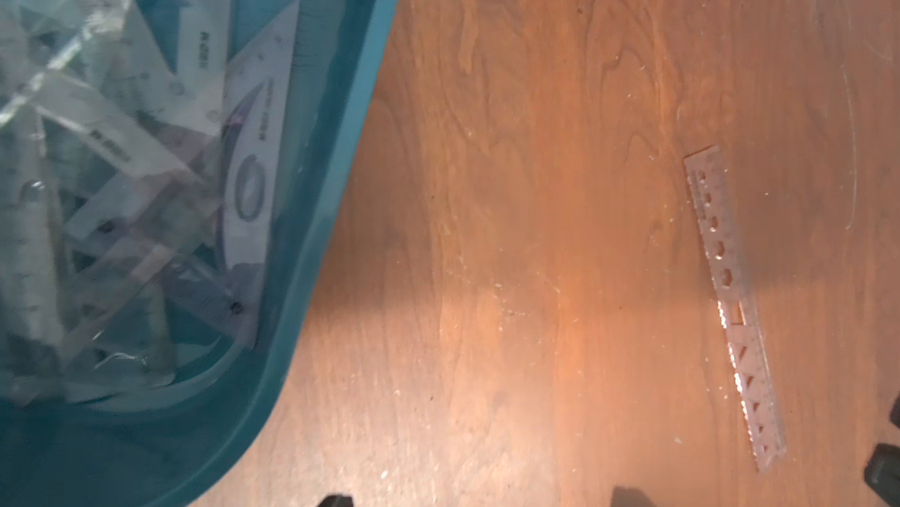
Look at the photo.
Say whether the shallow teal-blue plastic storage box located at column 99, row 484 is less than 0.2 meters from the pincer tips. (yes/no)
yes
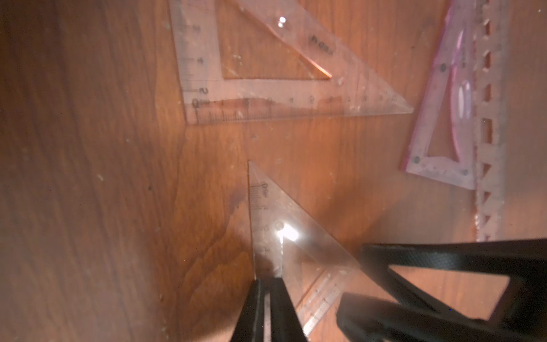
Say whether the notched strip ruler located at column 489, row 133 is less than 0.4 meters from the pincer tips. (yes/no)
yes
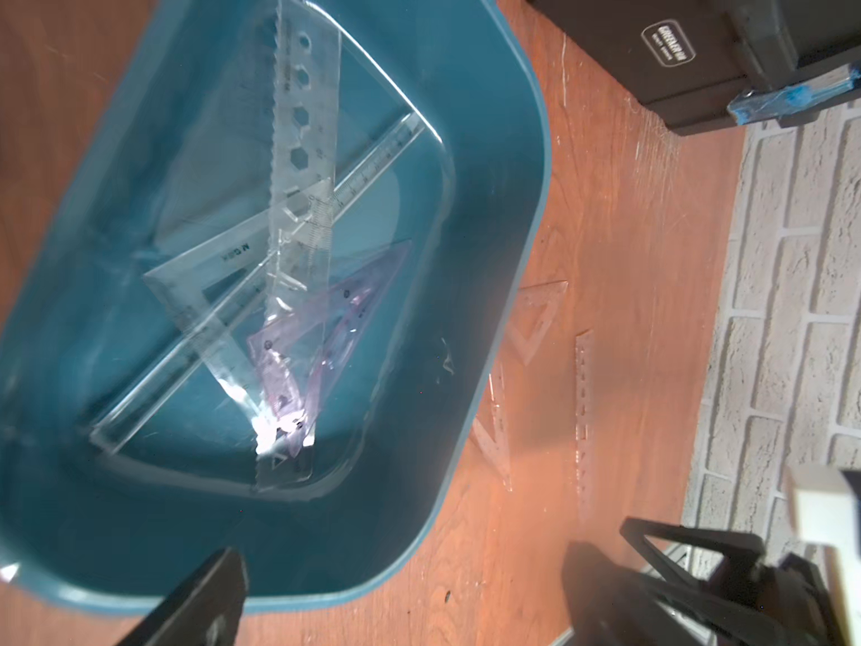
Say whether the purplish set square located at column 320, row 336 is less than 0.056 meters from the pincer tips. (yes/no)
no
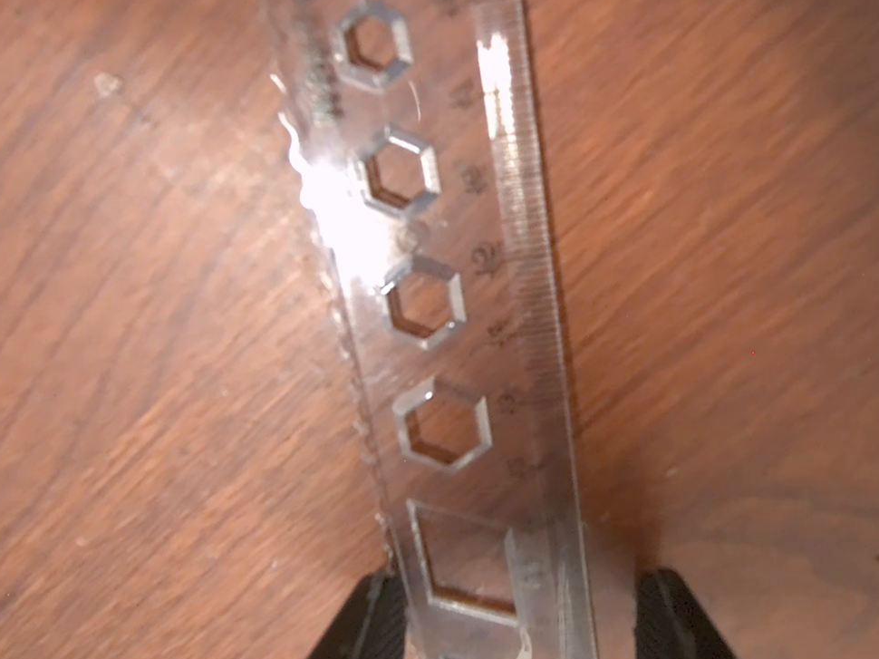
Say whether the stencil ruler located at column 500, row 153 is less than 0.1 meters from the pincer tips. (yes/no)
yes
